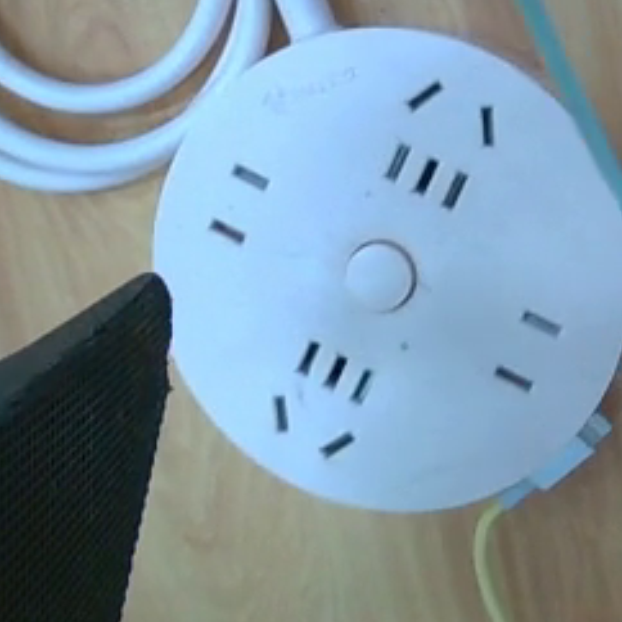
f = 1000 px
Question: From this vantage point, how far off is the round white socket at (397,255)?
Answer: About 19.9 centimeters from the camera.

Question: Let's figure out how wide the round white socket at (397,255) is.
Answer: The round white socket at (397,255): about 9.6 centimeters.

